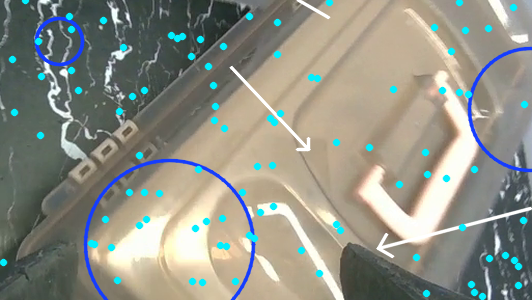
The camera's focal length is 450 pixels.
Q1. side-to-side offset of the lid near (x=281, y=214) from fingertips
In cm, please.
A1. 3.7 cm to the right.

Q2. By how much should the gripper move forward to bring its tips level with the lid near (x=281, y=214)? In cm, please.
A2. 5.8 cm ahead.

